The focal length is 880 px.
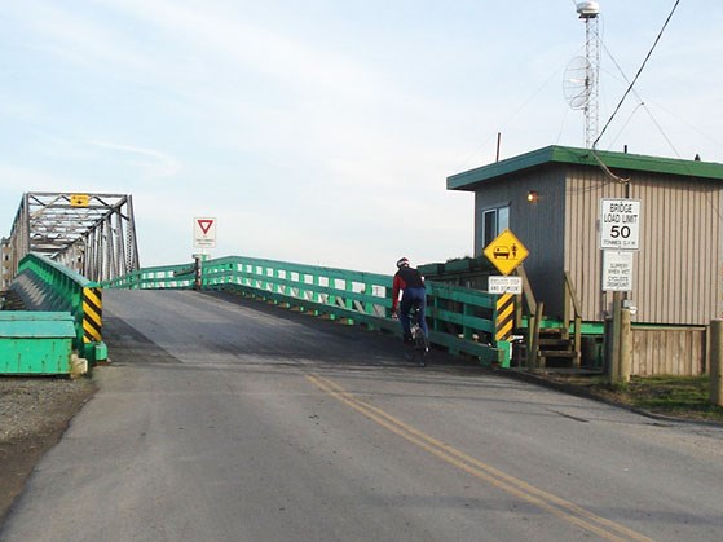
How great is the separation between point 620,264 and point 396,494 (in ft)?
25.7

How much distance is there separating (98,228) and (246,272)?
79.1 feet

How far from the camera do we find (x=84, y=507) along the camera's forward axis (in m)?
6.37

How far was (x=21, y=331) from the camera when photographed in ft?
41.7

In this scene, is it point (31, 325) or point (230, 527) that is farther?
point (31, 325)

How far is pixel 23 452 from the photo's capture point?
27.3 ft

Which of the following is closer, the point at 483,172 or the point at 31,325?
the point at 31,325

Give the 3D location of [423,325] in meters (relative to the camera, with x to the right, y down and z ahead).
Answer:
(1.08, 0.95, 15.39)

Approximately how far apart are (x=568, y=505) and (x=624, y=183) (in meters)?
11.7

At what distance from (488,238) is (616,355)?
7.12 meters

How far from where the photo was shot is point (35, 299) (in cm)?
2217

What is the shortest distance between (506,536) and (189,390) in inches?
267

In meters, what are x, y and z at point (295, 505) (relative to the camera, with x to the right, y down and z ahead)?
(-0.47, 1.68, 6.32)

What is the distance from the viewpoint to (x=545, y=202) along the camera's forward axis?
17.6 meters

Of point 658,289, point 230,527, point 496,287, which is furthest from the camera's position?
point 658,289

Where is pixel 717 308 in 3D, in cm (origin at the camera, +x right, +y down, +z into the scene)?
(736, 78, 1835)

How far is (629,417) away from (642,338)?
20.1ft

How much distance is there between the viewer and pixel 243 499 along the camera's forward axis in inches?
254

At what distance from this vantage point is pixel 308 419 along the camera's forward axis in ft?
31.8

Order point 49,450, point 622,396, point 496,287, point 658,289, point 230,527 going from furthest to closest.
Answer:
point 658,289 > point 496,287 > point 622,396 > point 49,450 > point 230,527

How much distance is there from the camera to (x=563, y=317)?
16.2 meters

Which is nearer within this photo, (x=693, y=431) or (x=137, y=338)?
(x=693, y=431)

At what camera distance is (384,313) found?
801 inches
